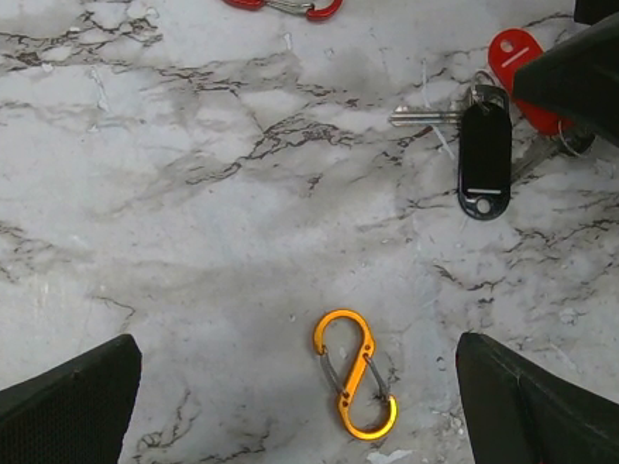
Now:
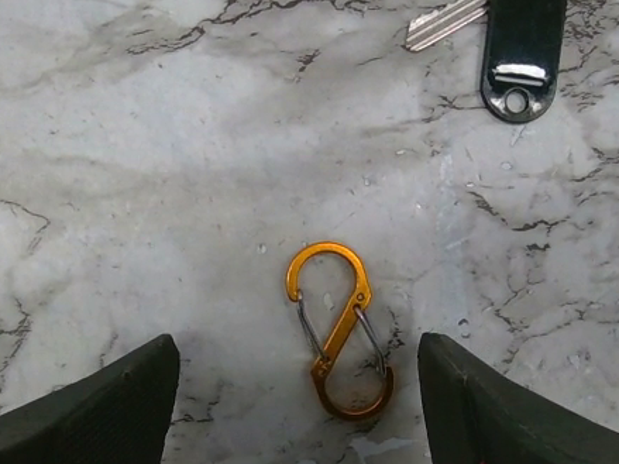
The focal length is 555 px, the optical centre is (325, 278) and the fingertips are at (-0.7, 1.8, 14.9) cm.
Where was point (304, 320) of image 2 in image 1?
[328, 368]
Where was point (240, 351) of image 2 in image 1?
[282, 395]
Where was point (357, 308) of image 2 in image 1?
[365, 355]
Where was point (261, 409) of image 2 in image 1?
[300, 438]
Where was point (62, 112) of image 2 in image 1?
[141, 229]
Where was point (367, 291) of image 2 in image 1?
[371, 342]
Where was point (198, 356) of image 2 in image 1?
[251, 402]
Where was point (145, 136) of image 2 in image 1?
[203, 242]
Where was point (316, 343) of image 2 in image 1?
[337, 384]
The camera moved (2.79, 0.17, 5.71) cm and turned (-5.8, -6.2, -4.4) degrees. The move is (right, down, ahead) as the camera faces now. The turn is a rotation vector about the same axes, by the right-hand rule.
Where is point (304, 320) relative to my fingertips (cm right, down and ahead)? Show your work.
Same point in image 1: (328, 368)
Lens distortion: small
Corrected for the turn = (328, 368) rotated by (5.8, 6.2, 4.4) degrees = (383, 314)
Shift in x = 383 - 304 = 79 px
Pixels from centre = 383 - 325 = 58 px
Depth = (focal length · move right - pixels from centre · move ahead) / shift = (555 · 2.79 - 58 · 5.71) / 79 = (1548.45 - 331.18) / 79 = 1217.27 / 79 = 15.4 cm
Right of the camera = (x - centre x) · depth / focal length = (304 - 325) · 15.4 / 555 = -0.6 cm
Down from the camera = (y - centre y) · depth / focal length = (320 - 278) · 15.4 / 555 = 1.2 cm
Offset = (right, down, depth) - fingertips = (-0.6, 1.2, 15.4) - (-0.7, 1.8, 14.9) = (0.1, -0.6, 0.5) cm
Between the fingers? maybe
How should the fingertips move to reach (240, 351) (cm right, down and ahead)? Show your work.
Same point in image 1: (282, 395)
Lens distortion: small
Corrected for the turn = (282, 395) rotated by (5.8, 6.2, 4.4) degrees = (336, 336)
Shift in x = 336 - 240 = 96 px
Pixels from centre = 336 - 325 = 11 px
Depth = (focal length · move right - pixels from centre · move ahead) / shift = (555 · 2.79 - 11 · 5.71) / 96 = (1548.45 - 62.81) / 96 = 1485.64 / 96 = 15.5 cm
Right of the camera = (x - centre x) · depth / focal length = (240 - 325) · 15.5 / 555 = -2.4 cm
Down from the camera = (y - centre y) · depth / focal length = (351 - 278) · 15.5 / 555 = 2.0 cm
Offset = (right, down, depth) - fingertips = (-2.4, 2.0, 15.5) - (-0.7, 1.8, 14.9) = (-1.7, 0.2, 0.6) cm
Between the fingers? yes
